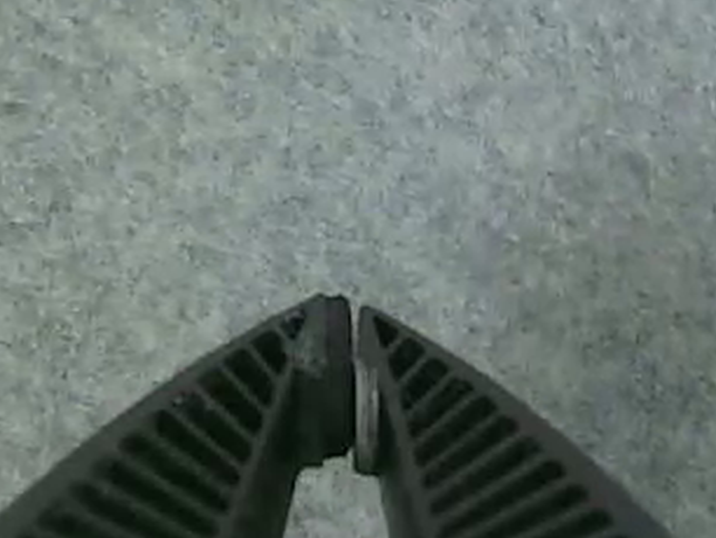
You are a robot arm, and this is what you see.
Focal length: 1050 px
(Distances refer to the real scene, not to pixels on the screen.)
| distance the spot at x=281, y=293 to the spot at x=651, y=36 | 5.9 inches. |
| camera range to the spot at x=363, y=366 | 5.0 inches. |
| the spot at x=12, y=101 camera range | 11.2 inches. |
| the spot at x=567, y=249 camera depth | 12.6 inches. |
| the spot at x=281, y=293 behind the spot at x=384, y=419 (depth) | 7.0 inches. |
